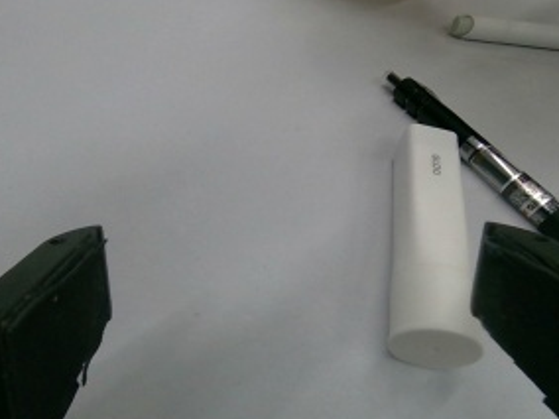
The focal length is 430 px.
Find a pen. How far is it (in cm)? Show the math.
Pixel: (546, 213)
Edges: (507, 201), (528, 175)
Size in the image = sqrt((528 - 507)^2 + (201 - 175)^2) = 33 px
True size: about 1.3 cm
Distance from the camera = focal length * true size / size in the image = 430 * 1.3 / 33 = 16.9 cm
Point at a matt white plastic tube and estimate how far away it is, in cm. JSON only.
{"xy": [481, 28], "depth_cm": 24.1}
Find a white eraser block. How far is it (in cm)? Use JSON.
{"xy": [432, 323], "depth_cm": 11.4}
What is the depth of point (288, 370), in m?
0.125
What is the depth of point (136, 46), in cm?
21.2
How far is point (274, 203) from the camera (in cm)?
16.2
